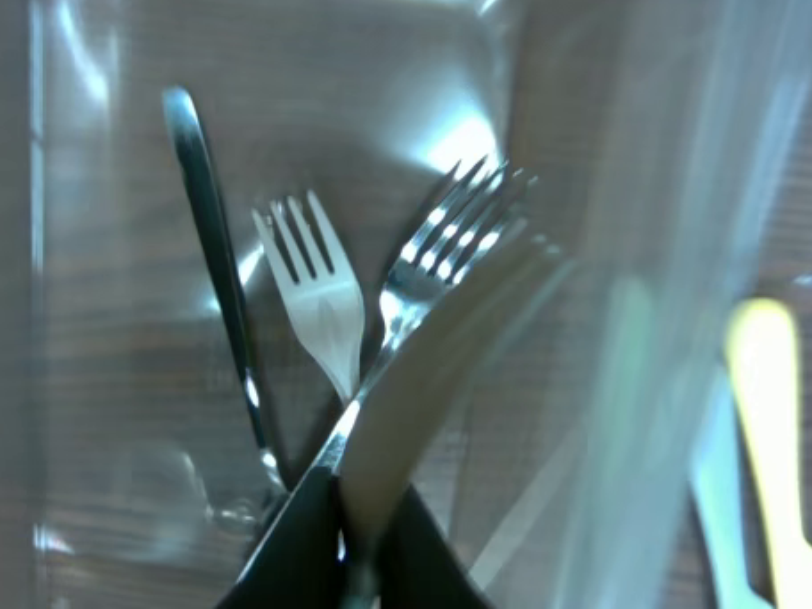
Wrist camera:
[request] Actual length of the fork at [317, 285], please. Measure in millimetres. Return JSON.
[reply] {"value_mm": 71}
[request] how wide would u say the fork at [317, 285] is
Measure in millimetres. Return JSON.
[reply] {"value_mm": 27}
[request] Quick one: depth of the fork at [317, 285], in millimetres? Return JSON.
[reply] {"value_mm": 203}
